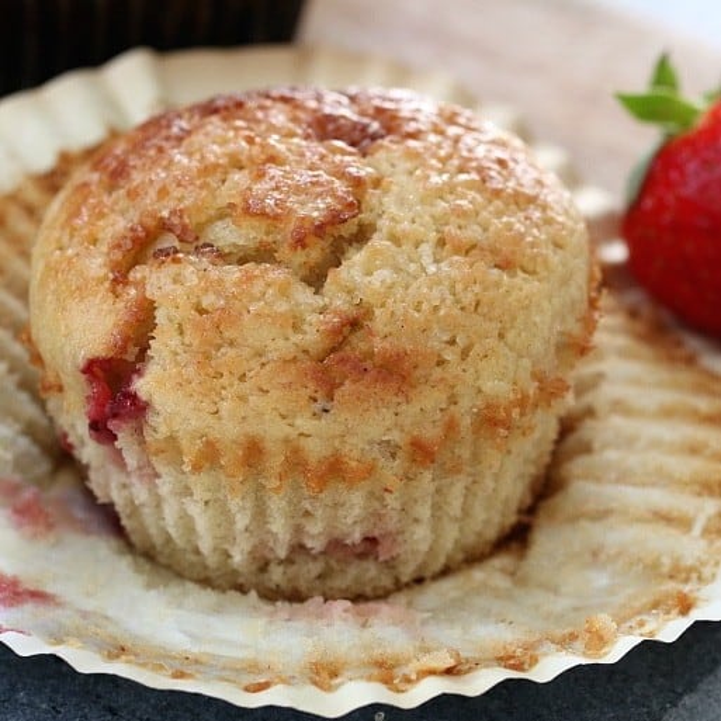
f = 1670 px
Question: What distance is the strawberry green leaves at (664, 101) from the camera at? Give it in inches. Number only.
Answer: 9.5

